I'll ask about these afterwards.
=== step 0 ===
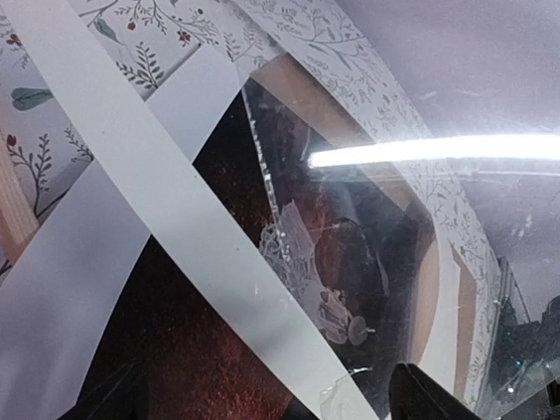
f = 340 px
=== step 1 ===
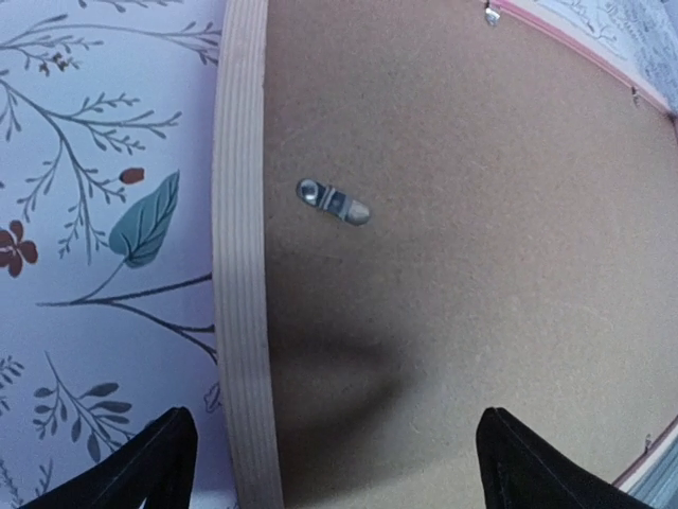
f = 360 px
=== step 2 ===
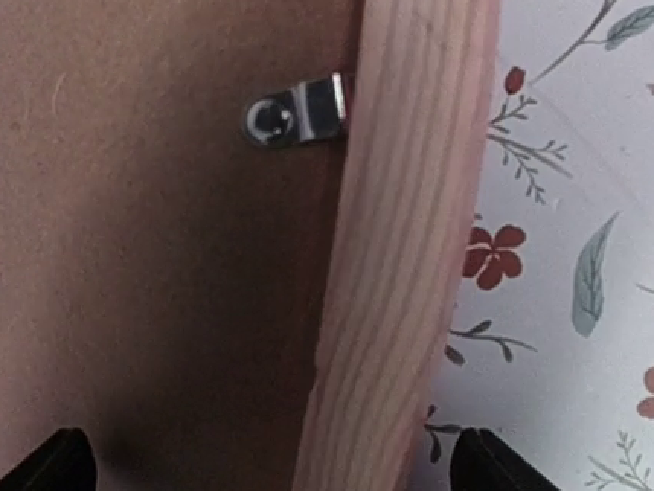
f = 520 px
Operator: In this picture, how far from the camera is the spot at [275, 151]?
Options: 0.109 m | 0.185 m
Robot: 0.109 m
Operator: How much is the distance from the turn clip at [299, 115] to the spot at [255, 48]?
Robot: 0.019 m.
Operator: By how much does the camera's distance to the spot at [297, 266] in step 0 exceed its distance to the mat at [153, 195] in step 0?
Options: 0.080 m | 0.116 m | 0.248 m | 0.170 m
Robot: 0.116 m
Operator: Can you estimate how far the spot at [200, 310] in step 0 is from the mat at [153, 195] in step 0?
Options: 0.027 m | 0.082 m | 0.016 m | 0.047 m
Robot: 0.082 m
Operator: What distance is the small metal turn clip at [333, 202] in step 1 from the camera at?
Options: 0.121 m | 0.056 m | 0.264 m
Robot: 0.121 m
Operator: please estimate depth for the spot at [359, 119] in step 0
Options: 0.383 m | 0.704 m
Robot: 0.383 m
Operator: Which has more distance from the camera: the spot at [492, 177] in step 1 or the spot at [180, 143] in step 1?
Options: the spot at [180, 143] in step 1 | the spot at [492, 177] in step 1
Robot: the spot at [492, 177] in step 1
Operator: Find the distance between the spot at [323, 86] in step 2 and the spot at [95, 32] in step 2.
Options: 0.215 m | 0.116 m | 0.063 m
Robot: 0.063 m
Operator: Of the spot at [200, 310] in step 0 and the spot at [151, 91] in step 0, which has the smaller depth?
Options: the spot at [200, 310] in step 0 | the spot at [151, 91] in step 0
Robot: the spot at [200, 310] in step 0
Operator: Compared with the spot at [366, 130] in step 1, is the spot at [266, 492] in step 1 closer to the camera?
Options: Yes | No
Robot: Yes
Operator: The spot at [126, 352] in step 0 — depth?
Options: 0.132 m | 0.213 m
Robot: 0.132 m
